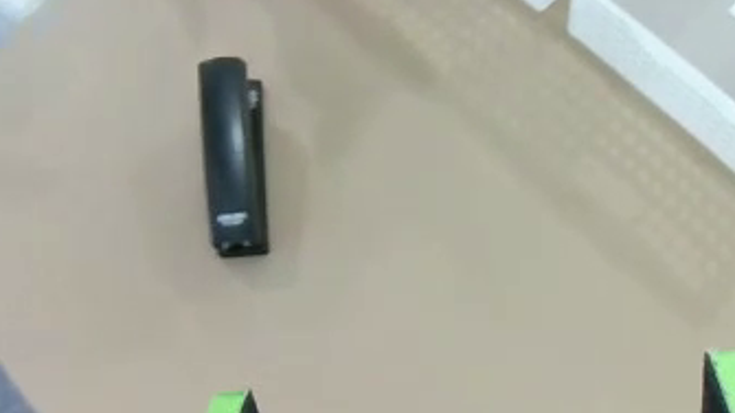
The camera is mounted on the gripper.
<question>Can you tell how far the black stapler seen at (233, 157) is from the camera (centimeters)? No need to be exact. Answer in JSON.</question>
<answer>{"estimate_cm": 46}</answer>
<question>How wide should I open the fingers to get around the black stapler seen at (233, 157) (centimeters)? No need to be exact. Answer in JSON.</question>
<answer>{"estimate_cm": 4}</answer>
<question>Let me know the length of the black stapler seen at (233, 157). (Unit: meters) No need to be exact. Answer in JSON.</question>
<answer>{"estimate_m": 0.12}</answer>
